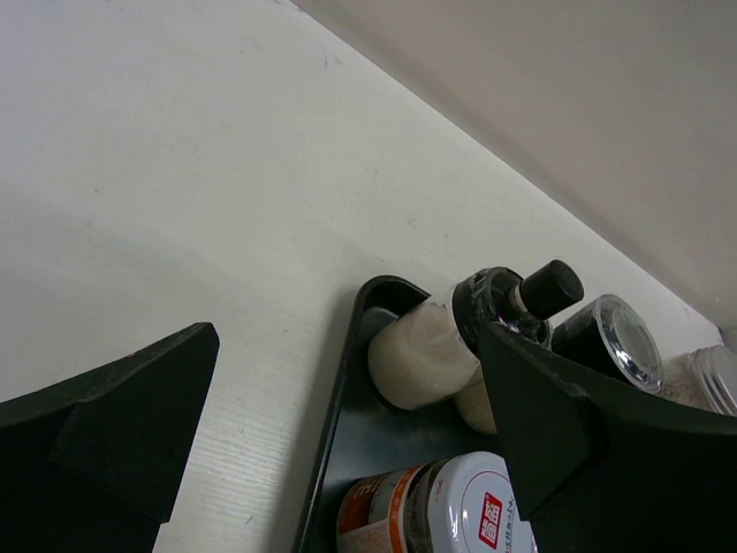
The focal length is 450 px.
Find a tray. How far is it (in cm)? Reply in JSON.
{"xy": [370, 438], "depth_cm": 29.1}
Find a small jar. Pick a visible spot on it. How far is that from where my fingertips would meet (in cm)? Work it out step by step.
Where the fingertips would meet: at (345, 333), depth ≈ 14.9 cm
Small jar: at (423, 360), depth ≈ 27.3 cm
Forward = object depth − fingertip depth = 27.3 − 14.9 = 12.4 cm
Right of the fingertips ≈ 4.3 cm
Down from the fingertips ≈ 3.0 cm
Total distance = √(forward² + right² + down²) = √(12.4² + 4.3² + 3.0²) = 13.5 cm
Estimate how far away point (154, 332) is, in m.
0.25
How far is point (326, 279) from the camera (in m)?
0.33
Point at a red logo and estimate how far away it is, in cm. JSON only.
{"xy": [492, 506], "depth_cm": 19.9}
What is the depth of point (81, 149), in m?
0.27
